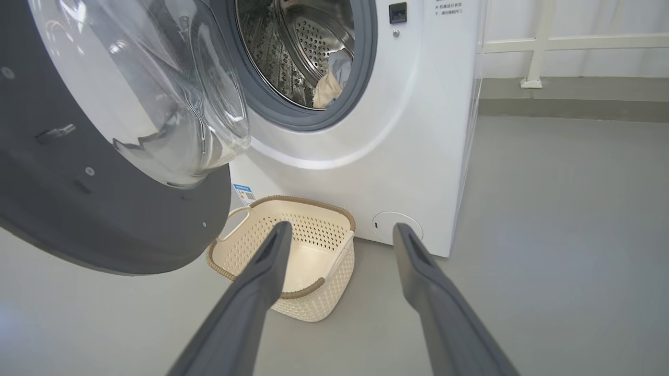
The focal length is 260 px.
Query: If I'm looking through this camera, how far away is the clothes near (x=329, y=84)? Use a full sentence.
Result: The clothes near (x=329, y=84) lies at roughly 52.7 cm from the camera.
Query: What is the depth value of the point at (x=398, y=347)? Use a full sentence.
Result: Measured from the camera, the point at (x=398, y=347) is 40.4 cm away.
Query: Check whether the point at (x=537, y=307) lies at a greater depth than the point at (x=458, y=259).
Result: no
Query: Distance of the point at (x=410, y=134) from the lens? Use a full sentence.
Result: The camera is separated from the point at (x=410, y=134) by 37.4 cm.
Query: Tell me how far into the scene the point at (x=454, y=165) sits, measured from the camera. Use a full sentence.
Result: The point at (x=454, y=165) sits 37.1 cm from the camera.
Query: Straight-line distance, the clothes near (x=329, y=84) to the point at (x=398, y=347)? Use a full sentence.
Result: The distance separating the clothes near (x=329, y=84) and the point at (x=398, y=347) is roughly 49.3 cm.
Query: Report the depth value at the point at (x=398, y=329). Use a full sentence.
Result: In camera coordinates, the point at (x=398, y=329) has a depth of 42.6 cm.
Query: distance camera the point at (x=345, y=124)
Use a full sentence.
Result: Looking through the camera, the point at (x=345, y=124) is about 43.5 cm away.
